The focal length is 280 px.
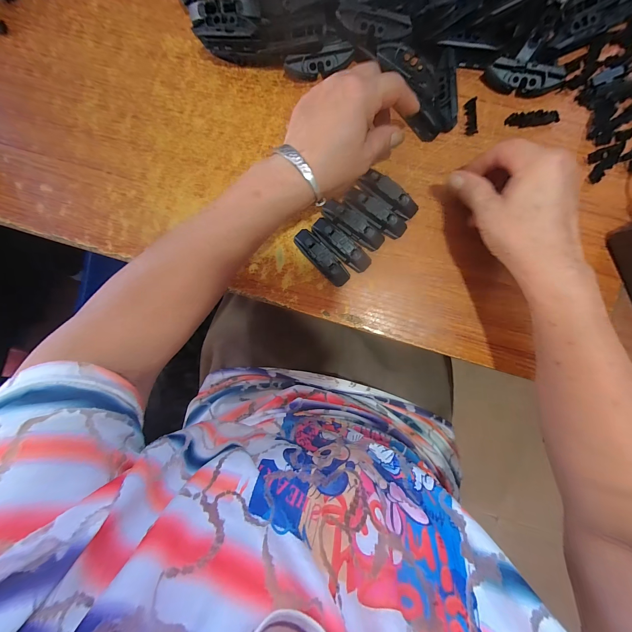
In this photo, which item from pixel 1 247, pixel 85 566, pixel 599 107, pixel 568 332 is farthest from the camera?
pixel 1 247

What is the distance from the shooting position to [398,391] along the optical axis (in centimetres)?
40.6

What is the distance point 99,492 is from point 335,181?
10.14 inches

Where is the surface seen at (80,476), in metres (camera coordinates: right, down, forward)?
(-0.132, 0.090, 0.155)

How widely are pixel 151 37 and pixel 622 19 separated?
1.585 feet

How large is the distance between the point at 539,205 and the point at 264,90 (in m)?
0.296

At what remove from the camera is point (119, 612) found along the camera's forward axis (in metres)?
0.122

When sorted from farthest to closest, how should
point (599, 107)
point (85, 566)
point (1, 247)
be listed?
point (1, 247) > point (599, 107) > point (85, 566)

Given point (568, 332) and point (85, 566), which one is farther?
point (568, 332)

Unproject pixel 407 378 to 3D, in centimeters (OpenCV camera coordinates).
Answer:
(13.3, 9.0, 40.3)

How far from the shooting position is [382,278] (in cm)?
30.4

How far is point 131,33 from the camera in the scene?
12.34 inches

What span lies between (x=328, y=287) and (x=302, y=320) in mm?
126

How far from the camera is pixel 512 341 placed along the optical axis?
0.298 meters

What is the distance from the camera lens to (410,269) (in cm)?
30.2

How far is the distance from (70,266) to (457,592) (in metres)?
1.126

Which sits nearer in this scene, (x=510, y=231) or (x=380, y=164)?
(x=510, y=231)

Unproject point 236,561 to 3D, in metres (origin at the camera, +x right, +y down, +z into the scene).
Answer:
(-0.047, 0.147, 0.166)

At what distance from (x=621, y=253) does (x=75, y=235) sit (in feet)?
1.917

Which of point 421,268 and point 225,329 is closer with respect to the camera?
point 421,268

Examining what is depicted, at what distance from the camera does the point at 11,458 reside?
141 mm

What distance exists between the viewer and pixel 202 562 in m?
0.157

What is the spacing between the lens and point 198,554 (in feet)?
0.526
